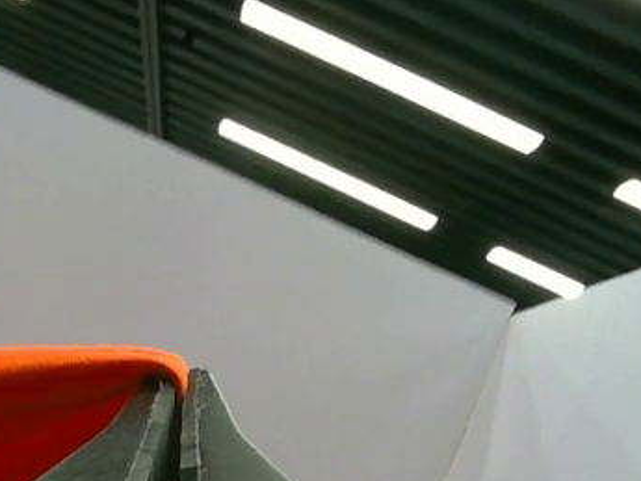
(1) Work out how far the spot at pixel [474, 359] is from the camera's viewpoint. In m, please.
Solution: roughly 1.03 meters
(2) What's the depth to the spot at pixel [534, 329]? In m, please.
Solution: roughly 0.99 meters
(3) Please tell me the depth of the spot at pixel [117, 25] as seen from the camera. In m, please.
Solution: roughly 3.04 meters
